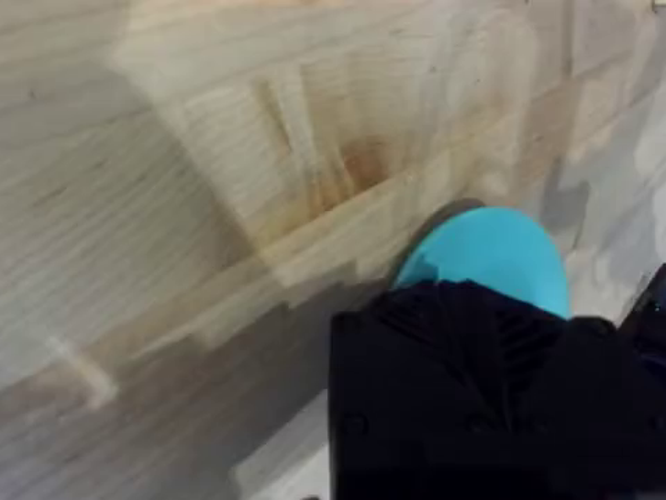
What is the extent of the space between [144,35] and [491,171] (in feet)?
0.57

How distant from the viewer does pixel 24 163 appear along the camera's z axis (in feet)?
0.32

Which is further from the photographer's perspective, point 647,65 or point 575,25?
point 647,65

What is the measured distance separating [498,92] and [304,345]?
14.4 cm

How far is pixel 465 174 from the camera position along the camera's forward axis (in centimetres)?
22.3

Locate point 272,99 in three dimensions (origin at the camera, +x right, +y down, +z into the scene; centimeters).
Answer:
(-1.6, -4.1, 13.7)

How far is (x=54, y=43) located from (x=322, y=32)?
7.4 centimetres

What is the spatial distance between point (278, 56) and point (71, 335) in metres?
0.09

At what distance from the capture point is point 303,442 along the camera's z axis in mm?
184

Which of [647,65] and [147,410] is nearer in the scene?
[147,410]

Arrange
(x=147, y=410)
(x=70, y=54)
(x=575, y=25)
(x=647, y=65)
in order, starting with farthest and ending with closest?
1. (x=647, y=65)
2. (x=575, y=25)
3. (x=147, y=410)
4. (x=70, y=54)

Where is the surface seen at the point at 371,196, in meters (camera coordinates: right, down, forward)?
(0.013, -0.019, 0.179)

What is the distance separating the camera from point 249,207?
14.0 cm

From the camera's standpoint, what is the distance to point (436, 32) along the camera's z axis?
0.18m

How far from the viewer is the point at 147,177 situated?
116 mm

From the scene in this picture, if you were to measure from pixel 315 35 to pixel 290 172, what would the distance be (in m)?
0.04

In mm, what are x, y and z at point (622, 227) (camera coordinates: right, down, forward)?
(247, -20, 440)

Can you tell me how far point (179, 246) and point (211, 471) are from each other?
0.07m

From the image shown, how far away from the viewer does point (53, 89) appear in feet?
0.32

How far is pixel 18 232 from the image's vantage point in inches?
3.90

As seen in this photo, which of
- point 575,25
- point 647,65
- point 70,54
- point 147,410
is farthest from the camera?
point 647,65

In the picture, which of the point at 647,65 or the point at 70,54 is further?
the point at 647,65

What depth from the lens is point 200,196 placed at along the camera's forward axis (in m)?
0.13
